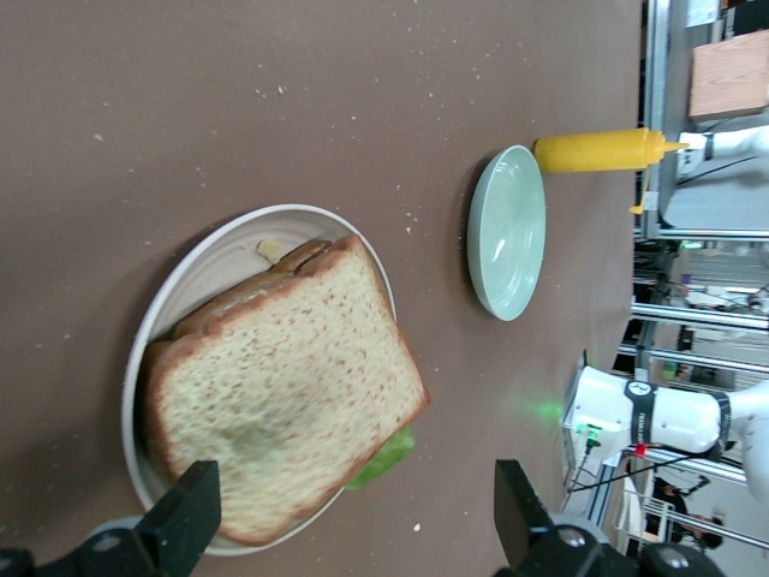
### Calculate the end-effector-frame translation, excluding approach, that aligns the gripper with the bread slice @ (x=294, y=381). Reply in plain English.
Slide 37 mm to the left and 11 mm up.

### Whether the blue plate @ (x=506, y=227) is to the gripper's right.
yep

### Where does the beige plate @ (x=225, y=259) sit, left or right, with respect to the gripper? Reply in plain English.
My answer: left.

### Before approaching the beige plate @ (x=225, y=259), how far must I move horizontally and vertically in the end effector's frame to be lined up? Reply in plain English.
The in-plane displacement from the gripper axis to the beige plate @ (x=225, y=259) amounts to 77 mm to the left and 73 mm up.

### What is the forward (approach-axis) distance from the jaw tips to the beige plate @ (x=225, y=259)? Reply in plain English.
About 90 mm, forward only.

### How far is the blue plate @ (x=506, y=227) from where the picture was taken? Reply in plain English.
Its depth is about 555 mm.

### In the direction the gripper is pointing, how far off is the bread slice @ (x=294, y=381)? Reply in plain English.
73 mm along the approach axis.

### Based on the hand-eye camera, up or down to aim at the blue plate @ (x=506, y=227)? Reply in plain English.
I'd say up.

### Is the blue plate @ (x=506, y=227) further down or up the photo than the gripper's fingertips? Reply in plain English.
In the photo, the blue plate @ (x=506, y=227) appears further up.

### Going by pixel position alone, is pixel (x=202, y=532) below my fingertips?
Yep.

